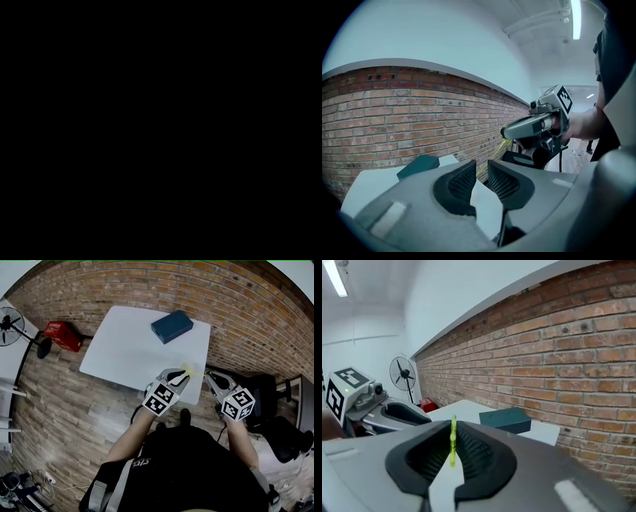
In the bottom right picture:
Query: Depth reading at the point at <475, 361>?
(A) 805 millimetres
(B) 1182 millimetres
Result: (A)
Query: Depth reading at the point at <512, 328>?
(A) 127 millimetres
(B) 329 millimetres
(C) 529 millimetres
(D) 205 millimetres
Result: (C)
Query: Depth reading at the point at <403, 391>?
(A) 4473 millimetres
(B) 2366 millimetres
Result: (B)
Query: Depth reading at the point at <397, 424>?
(A) 55 millimetres
(B) 119 millimetres
(C) 25 millimetres
Result: (B)
